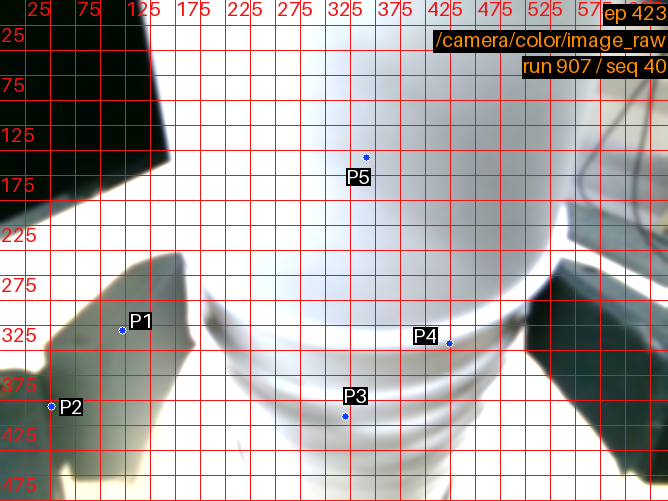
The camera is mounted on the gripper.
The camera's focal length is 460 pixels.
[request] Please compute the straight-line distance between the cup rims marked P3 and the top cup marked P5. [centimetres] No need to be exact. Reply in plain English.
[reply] About 5 cm, straight-line.
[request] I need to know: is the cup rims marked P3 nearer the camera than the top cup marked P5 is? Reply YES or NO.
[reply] NO
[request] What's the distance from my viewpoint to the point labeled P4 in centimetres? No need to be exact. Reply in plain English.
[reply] Its depth is about 7 cm.
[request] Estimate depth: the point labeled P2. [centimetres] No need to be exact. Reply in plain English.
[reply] About 6 cm from the camera.
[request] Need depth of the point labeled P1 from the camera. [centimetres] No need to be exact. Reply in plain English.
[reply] Somewhere near 7 cm.
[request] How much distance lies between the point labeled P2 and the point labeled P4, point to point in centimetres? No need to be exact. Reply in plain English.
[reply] Around 6 cm, point to point.
